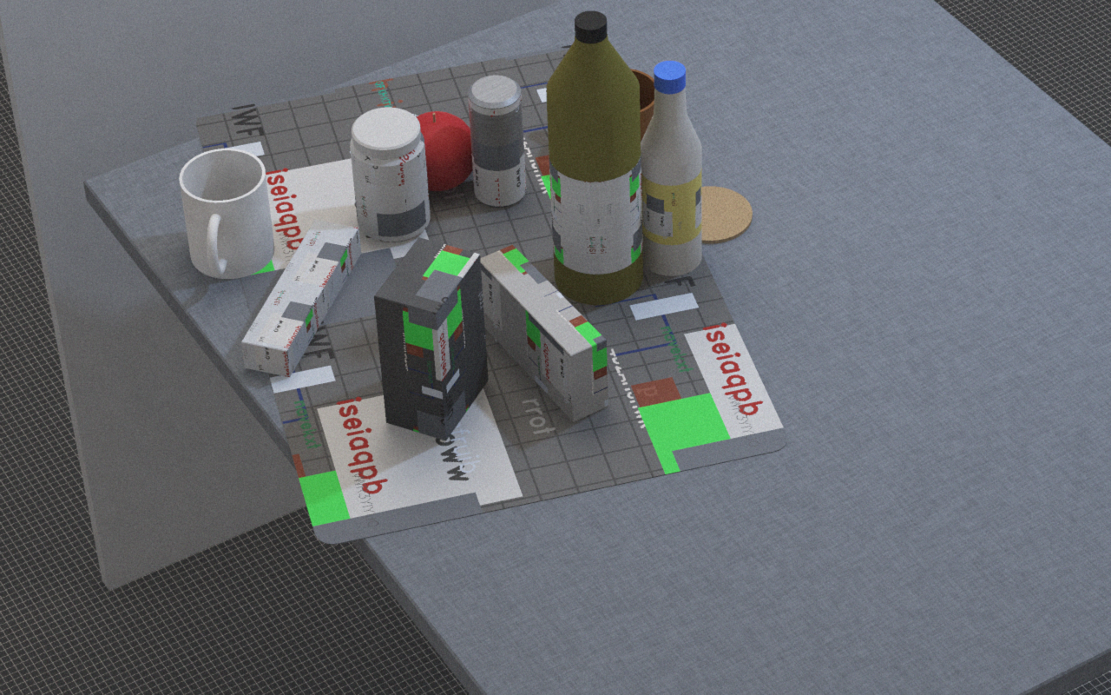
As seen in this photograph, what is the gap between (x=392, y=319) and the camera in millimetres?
2809

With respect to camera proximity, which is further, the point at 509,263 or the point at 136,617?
the point at 136,617

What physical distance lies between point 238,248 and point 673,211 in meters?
0.43

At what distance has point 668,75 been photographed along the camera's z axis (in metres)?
2.91

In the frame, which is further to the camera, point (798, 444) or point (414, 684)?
point (414, 684)

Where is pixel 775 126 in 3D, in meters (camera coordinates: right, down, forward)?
(0.230, -0.231, 3.224)

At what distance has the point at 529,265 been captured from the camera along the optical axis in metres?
2.94

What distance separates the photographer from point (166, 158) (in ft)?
10.56

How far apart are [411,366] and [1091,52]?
1.97 m

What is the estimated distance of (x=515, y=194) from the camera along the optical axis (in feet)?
10.26

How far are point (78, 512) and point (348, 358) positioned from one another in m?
1.01

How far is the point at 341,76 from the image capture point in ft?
11.48

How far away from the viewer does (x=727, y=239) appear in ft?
10.12

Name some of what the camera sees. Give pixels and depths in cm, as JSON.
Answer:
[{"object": "box", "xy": [301, 298], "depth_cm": 299.1}]

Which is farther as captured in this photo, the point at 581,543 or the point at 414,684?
the point at 414,684

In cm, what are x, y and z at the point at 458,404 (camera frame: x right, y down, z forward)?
(-9.1, 5.3, 289.1)

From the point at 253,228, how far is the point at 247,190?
67mm

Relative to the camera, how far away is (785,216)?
10.217 feet
